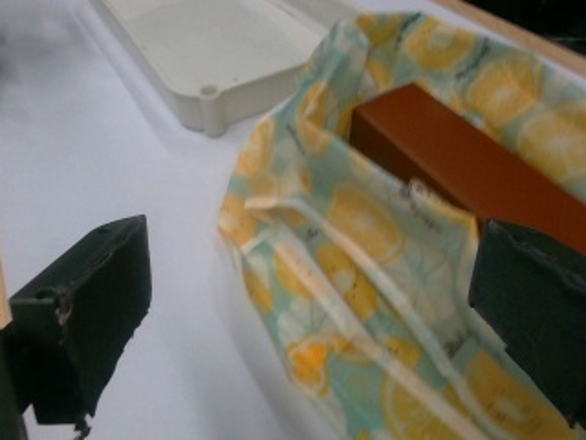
1. Under 4 inches from the camera, the surface at <207, 257>?
nope
2. Estimate the distance from the camera to the box at <471, 175>. Report lengths in inches. Leave out the unit.
8.4
3. The surface at <418, 253> — depth? Report lengths in inches. Leave out the unit.
7.7
